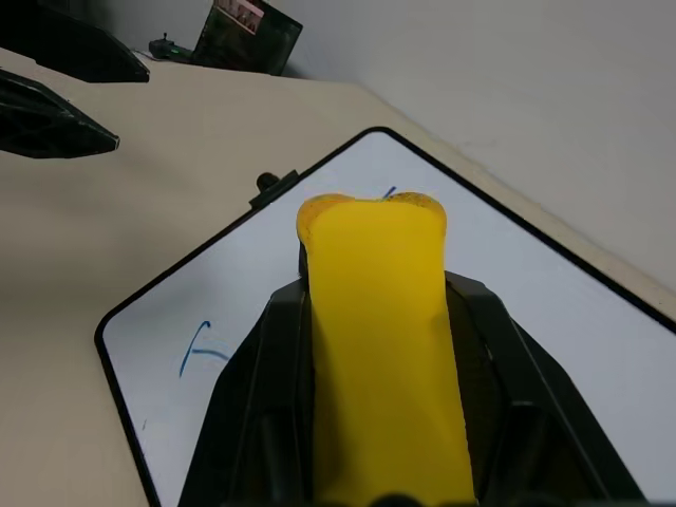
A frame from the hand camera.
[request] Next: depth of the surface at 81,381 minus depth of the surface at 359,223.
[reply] roughly 10.9 centimeters
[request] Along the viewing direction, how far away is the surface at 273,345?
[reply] roughly 7.3 centimeters
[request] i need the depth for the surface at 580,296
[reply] roughly 17.1 centimeters
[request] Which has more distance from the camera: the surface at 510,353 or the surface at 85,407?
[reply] the surface at 85,407
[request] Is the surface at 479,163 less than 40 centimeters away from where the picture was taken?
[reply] nope
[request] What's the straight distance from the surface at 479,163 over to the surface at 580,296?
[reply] roughly 52.1 centimeters
